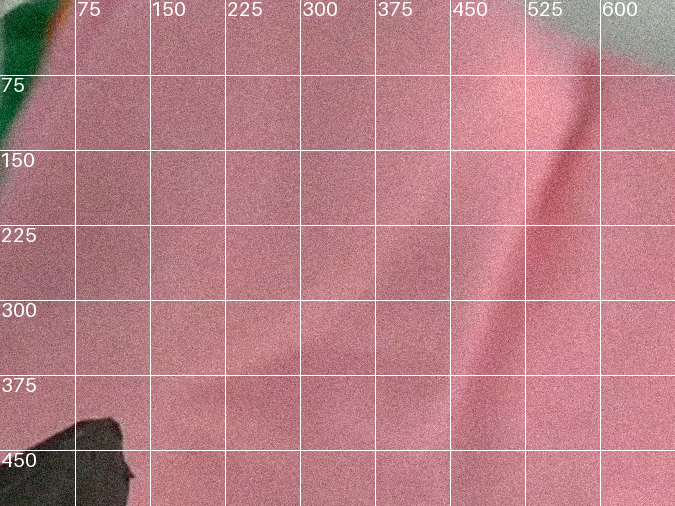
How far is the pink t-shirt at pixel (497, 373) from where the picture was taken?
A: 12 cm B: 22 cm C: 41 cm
B
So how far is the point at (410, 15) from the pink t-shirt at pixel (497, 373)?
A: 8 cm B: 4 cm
A
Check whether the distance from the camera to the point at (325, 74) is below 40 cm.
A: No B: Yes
B
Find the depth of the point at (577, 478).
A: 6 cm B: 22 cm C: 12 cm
B
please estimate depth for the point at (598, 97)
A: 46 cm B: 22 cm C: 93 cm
B
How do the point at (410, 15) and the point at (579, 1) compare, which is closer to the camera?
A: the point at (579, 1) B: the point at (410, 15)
B
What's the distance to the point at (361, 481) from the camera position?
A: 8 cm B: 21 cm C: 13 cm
B
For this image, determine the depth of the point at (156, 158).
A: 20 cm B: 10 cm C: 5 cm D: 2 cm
A
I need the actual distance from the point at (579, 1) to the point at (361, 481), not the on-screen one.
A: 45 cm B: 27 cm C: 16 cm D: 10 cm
C
